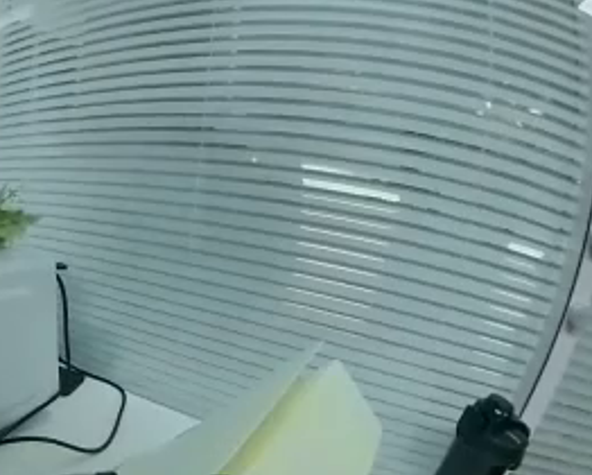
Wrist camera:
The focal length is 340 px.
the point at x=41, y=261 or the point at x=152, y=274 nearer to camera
the point at x=41, y=261

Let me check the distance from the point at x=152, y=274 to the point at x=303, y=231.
around 250mm

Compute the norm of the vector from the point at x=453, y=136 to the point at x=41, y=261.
around 563mm

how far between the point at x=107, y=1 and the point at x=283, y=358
around 669mm

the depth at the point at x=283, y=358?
around 507mm

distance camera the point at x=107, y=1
around 492mm

